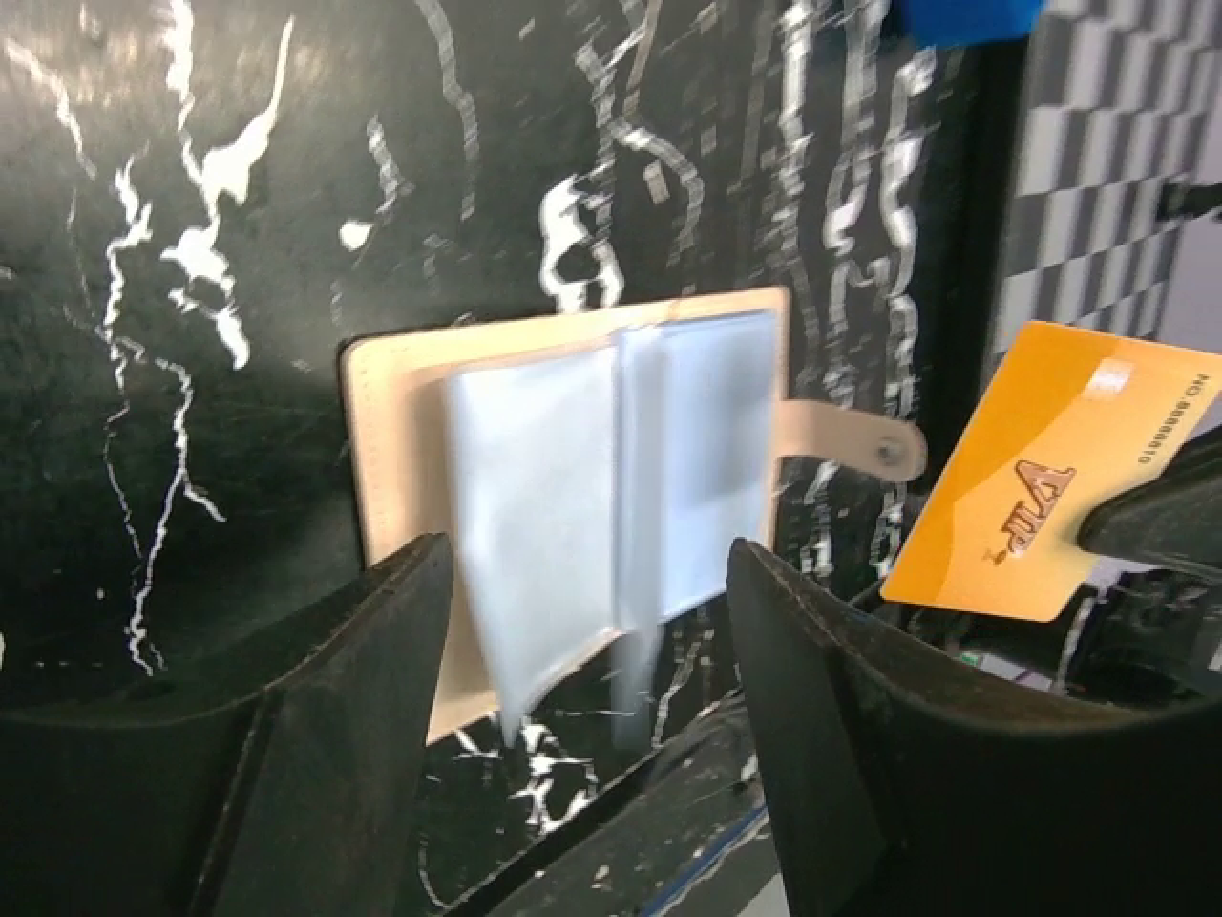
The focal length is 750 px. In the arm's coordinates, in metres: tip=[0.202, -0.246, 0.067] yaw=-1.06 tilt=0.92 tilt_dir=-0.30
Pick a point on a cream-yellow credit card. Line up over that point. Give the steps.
Cream-yellow credit card: at (1083, 415)
Spot straight below the gripper: (453, 496)
Error right in the picture ≈ 0.110 m
Error up in the picture ≈ 0.022 m
Picture right, in the arm's axes = (cos(yaw), sin(yaw)) = (cos(-1.06), sin(-1.06)) = (0.489, -0.872)
Picture up, in the arm's axes = (-sin(yaw), cos(yaw)) = (0.872, 0.489)
Move = error right × picture right + error up × picture up = 0.110 × (0.489, -0.872) + 0.022 × (0.872, 0.489) = (0.073, -0.085) m
New position = tip + move = (0.202, -0.246) + (0.073, -0.085) = (0.275, -0.331) m
Length of the move = √(0.073² + (-0.085)²) = 0.112 m
Lined up before the move (within 0.02 m)? 0.112 ≥ 0.02, so no
